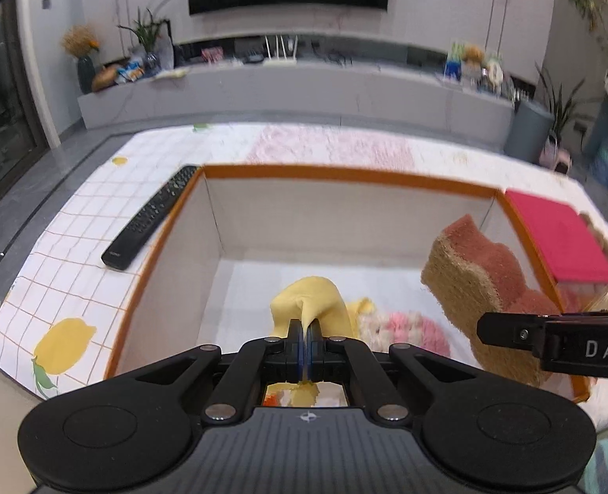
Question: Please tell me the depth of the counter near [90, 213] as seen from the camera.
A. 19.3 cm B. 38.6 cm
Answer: B.

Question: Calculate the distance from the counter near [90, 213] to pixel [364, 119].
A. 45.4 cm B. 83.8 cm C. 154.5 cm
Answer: C.

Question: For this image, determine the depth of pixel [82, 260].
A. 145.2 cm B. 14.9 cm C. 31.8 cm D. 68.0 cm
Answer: C.

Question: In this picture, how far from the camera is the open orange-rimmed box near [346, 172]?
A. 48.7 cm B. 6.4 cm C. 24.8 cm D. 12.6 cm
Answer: C.

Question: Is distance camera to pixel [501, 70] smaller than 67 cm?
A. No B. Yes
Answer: A.

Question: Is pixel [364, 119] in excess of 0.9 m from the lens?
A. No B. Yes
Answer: B.

